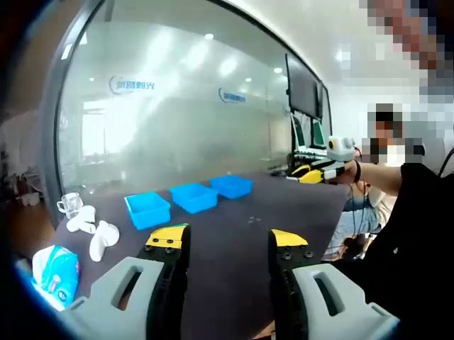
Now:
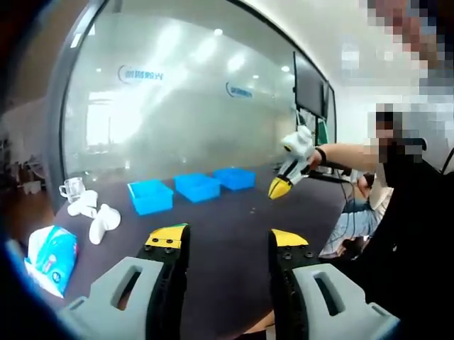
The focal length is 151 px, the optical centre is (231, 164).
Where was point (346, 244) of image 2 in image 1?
[348, 243]
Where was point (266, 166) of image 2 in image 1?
[263, 172]
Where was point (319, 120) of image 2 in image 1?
[314, 121]
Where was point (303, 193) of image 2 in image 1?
[302, 197]
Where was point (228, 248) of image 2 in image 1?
[229, 261]
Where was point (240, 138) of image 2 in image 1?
[235, 144]
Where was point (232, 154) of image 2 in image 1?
[228, 160]
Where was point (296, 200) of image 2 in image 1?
[295, 205]
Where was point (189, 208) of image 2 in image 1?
[187, 220]
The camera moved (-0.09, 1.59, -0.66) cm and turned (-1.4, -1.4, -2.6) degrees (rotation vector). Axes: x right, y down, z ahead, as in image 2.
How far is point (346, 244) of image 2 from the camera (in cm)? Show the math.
Same point in image 1: (348, 243)
Lens distortion: too large to triangulate
Estimated depth ~ 90.9 cm
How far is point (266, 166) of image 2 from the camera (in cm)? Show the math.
Same point in image 1: (263, 172)
Lens distortion: small
Corrected for the turn = (263, 172) rotated by (1.4, 1.4, 2.6) degrees = (267, 170)
Parallax in y = 170 - 166 = 4 px, too small to triangulate
Estimated depth ~ 106.5 cm
